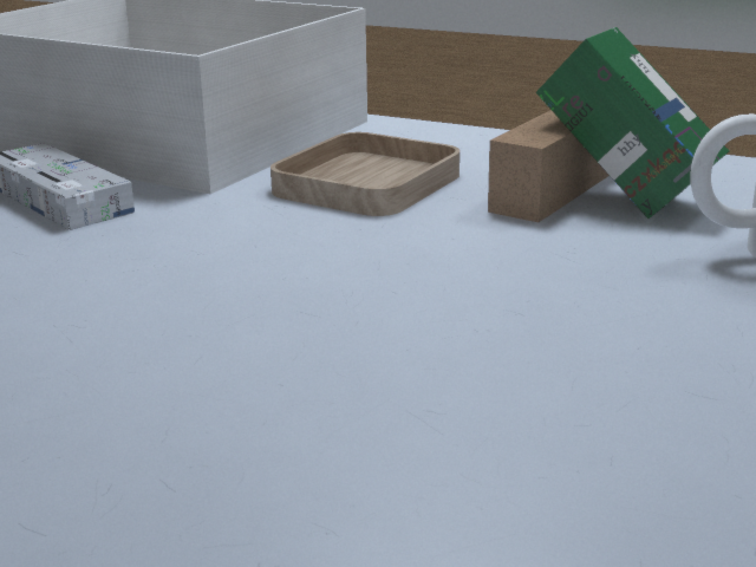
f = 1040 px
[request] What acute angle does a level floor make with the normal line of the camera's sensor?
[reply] 24°
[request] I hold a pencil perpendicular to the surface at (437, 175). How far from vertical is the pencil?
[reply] 90°
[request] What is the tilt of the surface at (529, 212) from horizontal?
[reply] 90°
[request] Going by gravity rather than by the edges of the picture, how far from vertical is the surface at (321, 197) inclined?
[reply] 0°
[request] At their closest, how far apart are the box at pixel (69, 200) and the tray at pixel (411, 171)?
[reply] 3.3 inches
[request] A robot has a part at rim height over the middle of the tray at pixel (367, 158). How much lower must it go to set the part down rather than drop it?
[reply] 0.5 inches
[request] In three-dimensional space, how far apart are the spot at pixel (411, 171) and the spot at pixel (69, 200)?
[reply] 8.4 inches
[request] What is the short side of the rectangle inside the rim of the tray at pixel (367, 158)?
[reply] 3.4 inches
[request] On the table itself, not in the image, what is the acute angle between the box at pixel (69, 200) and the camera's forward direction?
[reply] 42°
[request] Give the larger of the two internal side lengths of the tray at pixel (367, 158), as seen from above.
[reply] 3.8 inches
